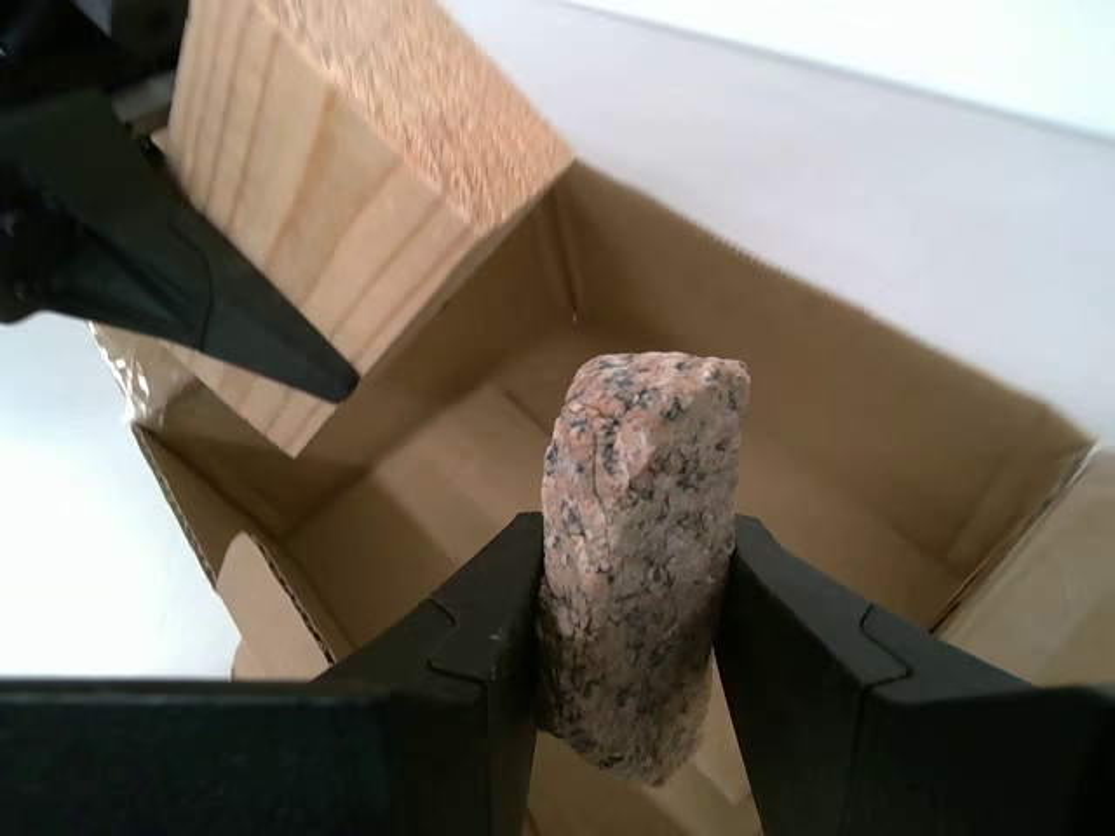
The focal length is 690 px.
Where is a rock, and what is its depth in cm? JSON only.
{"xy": [635, 523], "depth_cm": 7.9}
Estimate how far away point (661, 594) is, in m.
0.09
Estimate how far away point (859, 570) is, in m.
0.27
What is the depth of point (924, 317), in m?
0.34
